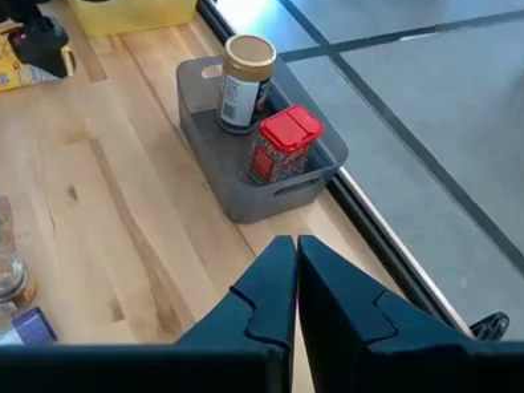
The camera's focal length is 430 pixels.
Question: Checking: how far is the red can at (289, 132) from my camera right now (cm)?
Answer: Roughly 46.3 cm.

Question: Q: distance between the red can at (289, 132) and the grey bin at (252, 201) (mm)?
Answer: About 85 mm, straight-line.

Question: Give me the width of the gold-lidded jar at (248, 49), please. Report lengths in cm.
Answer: The gold-lidded jar at (248, 49): about 4.9 cm.

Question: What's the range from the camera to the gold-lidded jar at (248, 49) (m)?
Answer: 0.486 m.

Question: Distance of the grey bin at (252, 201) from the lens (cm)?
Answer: The camera is 44.5 cm from the grey bin at (252, 201).

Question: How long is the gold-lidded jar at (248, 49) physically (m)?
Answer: 0.117 m.

